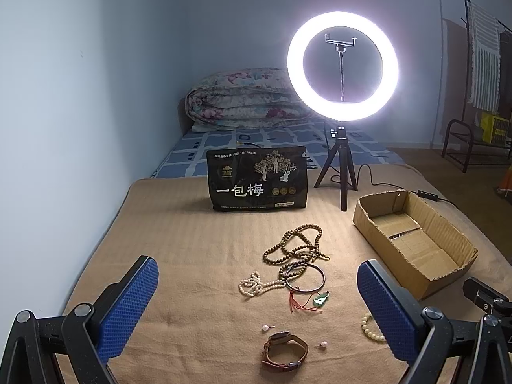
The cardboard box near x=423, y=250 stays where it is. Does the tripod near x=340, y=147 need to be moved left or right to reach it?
Right
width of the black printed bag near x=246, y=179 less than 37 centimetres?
Yes
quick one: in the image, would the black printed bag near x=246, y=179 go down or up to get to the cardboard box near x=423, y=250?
Down
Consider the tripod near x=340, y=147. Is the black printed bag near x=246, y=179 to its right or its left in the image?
Left
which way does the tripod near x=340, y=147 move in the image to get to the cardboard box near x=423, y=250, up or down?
Down
